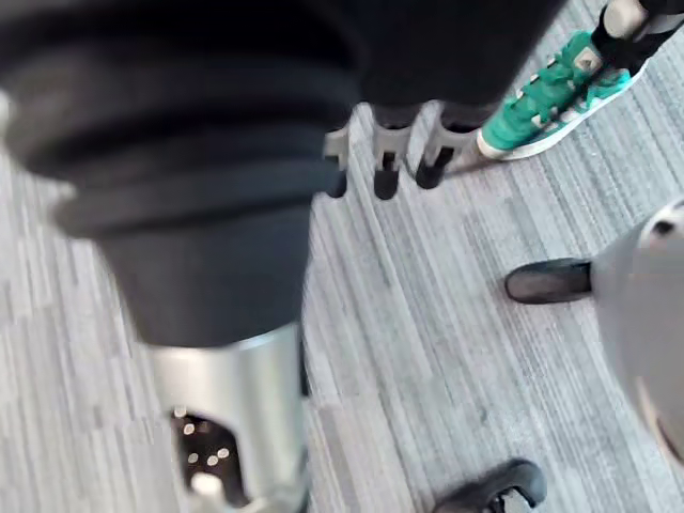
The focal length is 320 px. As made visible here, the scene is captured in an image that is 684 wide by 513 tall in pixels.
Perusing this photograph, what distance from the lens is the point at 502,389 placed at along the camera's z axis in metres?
0.536

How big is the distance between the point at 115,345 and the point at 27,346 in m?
0.423

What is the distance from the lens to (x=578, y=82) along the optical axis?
0.400 metres

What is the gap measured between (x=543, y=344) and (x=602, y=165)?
12.03 inches

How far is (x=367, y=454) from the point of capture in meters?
0.608

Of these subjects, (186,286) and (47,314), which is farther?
(47,314)

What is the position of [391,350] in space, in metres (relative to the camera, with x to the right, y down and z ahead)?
(0.109, 0.157, 0.608)

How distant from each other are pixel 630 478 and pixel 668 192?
434mm

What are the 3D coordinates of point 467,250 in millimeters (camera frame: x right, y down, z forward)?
(239, -30, 576)

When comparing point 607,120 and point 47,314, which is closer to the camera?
point 607,120

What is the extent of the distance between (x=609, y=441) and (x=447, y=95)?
64.6 cm

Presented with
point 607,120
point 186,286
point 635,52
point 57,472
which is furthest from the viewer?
point 57,472

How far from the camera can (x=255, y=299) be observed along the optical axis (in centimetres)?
5.2

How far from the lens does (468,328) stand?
0.563 metres

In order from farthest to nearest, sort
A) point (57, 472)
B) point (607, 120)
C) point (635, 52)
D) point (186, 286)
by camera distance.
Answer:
point (57, 472) > point (607, 120) > point (635, 52) > point (186, 286)

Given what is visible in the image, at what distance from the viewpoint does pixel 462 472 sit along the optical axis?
21.45 inches

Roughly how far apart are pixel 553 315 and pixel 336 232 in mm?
414

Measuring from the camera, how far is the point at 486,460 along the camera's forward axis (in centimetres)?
53.4

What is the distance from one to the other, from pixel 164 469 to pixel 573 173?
106.1cm

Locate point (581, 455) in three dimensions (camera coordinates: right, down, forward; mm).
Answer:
(383, 292, 490)

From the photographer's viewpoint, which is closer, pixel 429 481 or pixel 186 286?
pixel 186 286

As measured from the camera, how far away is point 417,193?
24.35 inches

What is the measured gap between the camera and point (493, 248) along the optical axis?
0.562 meters
